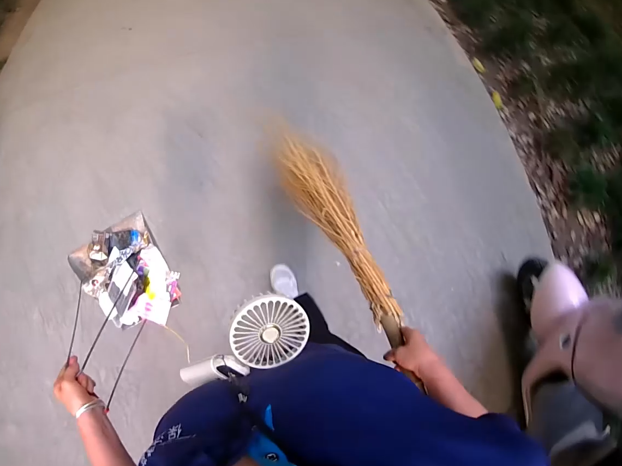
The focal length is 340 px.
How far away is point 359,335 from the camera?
1354 mm

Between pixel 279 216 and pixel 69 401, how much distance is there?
111.2cm

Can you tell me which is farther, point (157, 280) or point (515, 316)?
point (515, 316)

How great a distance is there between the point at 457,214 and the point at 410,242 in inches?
10.42

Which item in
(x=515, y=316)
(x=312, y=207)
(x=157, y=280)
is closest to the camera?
(x=157, y=280)

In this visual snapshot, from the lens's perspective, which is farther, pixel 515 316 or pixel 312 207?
pixel 515 316

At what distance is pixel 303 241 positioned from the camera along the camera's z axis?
1367 mm

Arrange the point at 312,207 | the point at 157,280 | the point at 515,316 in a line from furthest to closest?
1. the point at 515,316
2. the point at 312,207
3. the point at 157,280

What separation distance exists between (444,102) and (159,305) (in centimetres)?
161.6

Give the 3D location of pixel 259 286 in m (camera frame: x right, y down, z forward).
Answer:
(-0.210, 0.226, 1.394)

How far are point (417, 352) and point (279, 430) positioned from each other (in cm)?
36.3

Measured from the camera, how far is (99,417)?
0.394 metres

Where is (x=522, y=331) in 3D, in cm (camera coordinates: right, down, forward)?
(100.4, 47.9, 130.7)

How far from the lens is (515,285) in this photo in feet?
4.629

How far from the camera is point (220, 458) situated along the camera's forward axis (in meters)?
0.211

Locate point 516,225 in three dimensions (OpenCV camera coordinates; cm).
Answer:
(102.8, -1.1, 145.0)

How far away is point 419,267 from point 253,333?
1.207m

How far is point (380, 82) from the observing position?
1657mm

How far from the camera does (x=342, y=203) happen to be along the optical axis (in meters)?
0.930

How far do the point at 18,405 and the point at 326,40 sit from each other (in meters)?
2.685

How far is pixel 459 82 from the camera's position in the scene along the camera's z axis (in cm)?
161.9

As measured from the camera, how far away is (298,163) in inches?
42.18
